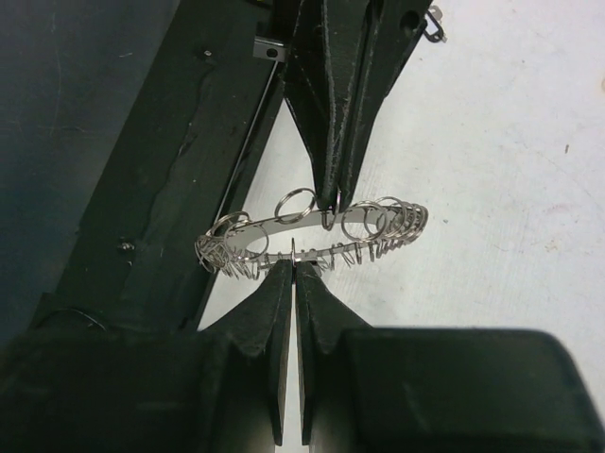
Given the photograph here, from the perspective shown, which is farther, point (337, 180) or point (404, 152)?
point (404, 152)

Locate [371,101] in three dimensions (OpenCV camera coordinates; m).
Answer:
(0.029, -0.051, 0.152)

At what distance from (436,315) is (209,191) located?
0.926ft

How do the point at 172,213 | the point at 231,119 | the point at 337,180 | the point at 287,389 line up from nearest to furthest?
1. the point at 337,180
2. the point at 287,389
3. the point at 172,213
4. the point at 231,119

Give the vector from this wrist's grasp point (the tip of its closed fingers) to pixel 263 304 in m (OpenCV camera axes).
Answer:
(-0.007, 0.002, -0.051)

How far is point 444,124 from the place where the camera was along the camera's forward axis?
1.459ft

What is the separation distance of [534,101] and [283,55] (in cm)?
40.5

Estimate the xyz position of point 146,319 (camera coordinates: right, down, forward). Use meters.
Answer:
(-0.158, 0.097, 0.381)

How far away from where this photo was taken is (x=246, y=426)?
5.6 cm

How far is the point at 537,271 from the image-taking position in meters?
0.418

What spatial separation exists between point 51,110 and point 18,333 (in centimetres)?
24.3

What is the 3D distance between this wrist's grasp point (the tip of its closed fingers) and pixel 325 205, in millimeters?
34

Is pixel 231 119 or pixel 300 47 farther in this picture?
pixel 231 119

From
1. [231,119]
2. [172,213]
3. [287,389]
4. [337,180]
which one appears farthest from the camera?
[231,119]

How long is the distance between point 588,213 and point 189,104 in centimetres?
48.5

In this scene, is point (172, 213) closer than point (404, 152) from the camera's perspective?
Yes

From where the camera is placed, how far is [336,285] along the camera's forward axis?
0.400 metres

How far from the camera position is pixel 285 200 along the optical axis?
40.6 cm

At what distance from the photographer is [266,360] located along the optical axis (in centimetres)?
6.0

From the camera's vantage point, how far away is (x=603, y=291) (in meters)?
0.419

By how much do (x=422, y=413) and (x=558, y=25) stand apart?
2.052ft

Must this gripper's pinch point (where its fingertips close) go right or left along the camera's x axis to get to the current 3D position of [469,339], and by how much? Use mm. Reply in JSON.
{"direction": "right", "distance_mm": 18}

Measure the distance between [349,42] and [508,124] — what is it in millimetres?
390

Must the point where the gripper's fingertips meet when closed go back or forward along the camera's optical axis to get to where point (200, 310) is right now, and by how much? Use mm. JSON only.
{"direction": "forward", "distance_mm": 240}

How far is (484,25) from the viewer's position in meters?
0.475

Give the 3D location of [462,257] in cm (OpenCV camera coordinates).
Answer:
(18.2, 3.6, 41.5)

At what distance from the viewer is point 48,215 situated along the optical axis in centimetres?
39.4
